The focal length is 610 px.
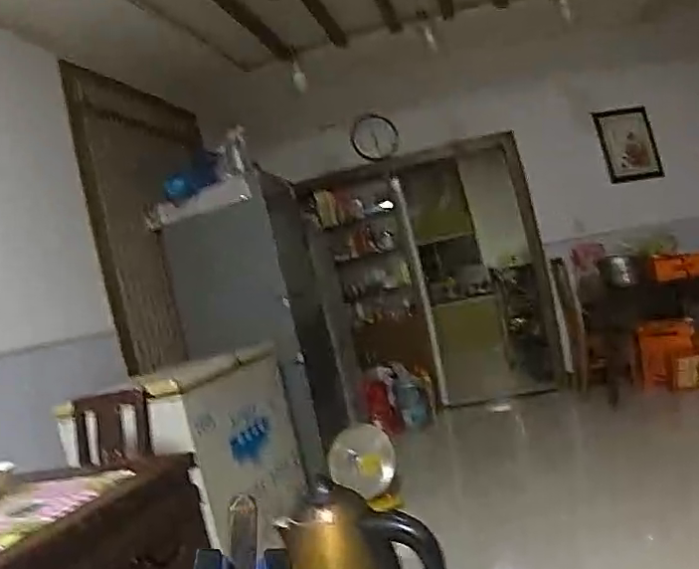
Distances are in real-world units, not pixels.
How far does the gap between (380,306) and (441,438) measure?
4.771ft

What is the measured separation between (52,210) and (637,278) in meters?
3.474

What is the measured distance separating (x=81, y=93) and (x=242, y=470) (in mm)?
2137

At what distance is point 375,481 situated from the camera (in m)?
2.772

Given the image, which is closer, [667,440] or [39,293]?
[39,293]

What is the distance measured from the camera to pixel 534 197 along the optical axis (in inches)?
182.95

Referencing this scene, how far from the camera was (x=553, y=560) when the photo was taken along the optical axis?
1888mm

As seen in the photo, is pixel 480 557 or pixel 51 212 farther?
pixel 51 212

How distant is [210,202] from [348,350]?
5.066 ft

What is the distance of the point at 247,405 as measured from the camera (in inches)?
95.55

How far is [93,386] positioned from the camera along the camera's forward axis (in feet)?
8.031

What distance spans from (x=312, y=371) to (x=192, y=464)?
86.04 inches

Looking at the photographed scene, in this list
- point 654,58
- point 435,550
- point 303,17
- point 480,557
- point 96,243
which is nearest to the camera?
point 435,550

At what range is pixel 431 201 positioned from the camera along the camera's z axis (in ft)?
16.721

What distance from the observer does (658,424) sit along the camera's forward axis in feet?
10.252

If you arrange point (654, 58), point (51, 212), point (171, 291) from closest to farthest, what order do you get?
point (51, 212) → point (171, 291) → point (654, 58)

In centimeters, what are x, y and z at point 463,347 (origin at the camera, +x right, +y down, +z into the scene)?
(97.4, 50.8, 511.9)

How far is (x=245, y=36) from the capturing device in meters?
3.664

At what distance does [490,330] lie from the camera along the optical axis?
5.091 metres

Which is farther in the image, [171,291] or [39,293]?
[171,291]

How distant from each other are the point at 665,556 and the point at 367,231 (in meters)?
3.706

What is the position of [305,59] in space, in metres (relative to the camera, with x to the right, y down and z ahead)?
(-0.256, -1.643, 4.228)

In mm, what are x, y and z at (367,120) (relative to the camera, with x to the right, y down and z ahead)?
(179, -1345, 4910)
